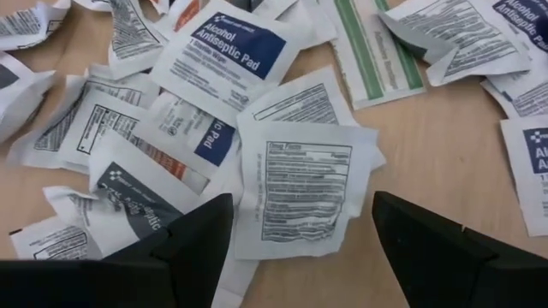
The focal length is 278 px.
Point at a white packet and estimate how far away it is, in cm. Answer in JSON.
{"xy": [303, 190], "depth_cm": 11.4}
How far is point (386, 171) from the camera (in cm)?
12.0
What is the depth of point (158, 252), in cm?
6.0
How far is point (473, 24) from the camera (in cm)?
12.2
